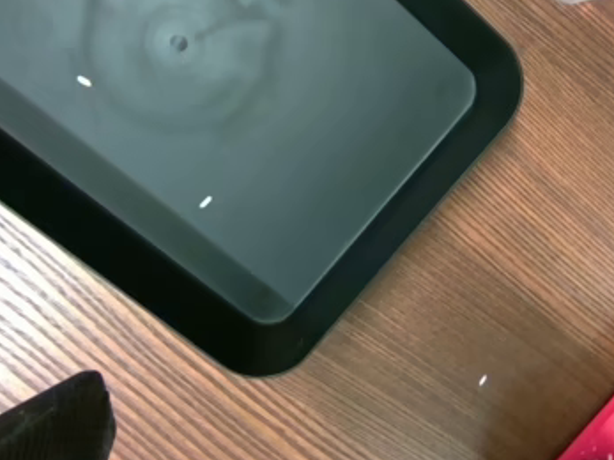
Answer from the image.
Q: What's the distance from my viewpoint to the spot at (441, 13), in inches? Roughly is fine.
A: 10 in from the camera.
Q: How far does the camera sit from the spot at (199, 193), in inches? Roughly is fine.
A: About 11 in from the camera.
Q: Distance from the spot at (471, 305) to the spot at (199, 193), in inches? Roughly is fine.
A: roughly 6 in
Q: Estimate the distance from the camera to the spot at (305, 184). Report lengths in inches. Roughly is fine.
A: 11 in.
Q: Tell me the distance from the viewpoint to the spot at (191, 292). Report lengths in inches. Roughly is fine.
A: I'd say 11 in.
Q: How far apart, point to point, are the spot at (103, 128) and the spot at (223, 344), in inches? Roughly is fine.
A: The distance is about 5 in.
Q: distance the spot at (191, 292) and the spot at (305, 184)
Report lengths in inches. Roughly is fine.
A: My estimate is 3 in.
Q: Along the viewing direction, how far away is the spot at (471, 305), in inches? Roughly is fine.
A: Roughly 12 in.
